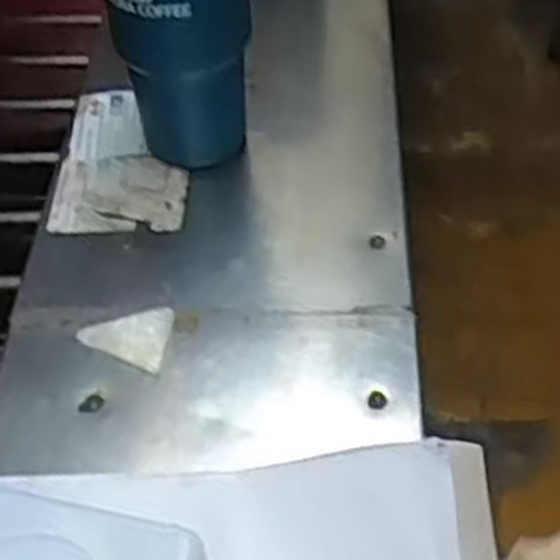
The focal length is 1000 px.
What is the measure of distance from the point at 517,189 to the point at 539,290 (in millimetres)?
233

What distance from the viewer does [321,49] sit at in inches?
36.29

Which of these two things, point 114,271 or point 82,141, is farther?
point 82,141

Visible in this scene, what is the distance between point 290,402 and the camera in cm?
56.0

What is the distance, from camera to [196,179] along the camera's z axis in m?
0.688

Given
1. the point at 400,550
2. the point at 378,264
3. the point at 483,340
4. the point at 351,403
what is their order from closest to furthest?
1. the point at 400,550
2. the point at 351,403
3. the point at 378,264
4. the point at 483,340

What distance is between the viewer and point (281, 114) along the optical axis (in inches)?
39.24

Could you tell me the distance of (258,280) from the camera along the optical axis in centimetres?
61.2

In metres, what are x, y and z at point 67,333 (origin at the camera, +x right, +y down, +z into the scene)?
(-0.123, 0.030, 0.602)

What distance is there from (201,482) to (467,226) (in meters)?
1.235

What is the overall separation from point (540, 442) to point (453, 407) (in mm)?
252

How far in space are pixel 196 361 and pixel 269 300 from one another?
5.8 cm

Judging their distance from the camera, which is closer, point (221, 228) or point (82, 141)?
point (221, 228)

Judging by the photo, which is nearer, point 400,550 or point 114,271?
point 400,550

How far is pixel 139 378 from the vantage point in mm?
573

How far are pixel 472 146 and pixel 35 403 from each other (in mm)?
1373

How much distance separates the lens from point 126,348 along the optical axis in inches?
22.84

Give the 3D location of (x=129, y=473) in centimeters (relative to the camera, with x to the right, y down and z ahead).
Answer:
(-7.7, 9.9, 53.8)

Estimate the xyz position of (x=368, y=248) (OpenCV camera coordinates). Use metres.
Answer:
(0.056, -0.020, 0.636)

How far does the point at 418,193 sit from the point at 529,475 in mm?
591

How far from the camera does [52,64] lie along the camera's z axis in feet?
2.848

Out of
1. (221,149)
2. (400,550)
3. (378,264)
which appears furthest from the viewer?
(221,149)

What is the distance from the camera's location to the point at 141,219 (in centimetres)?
66.0
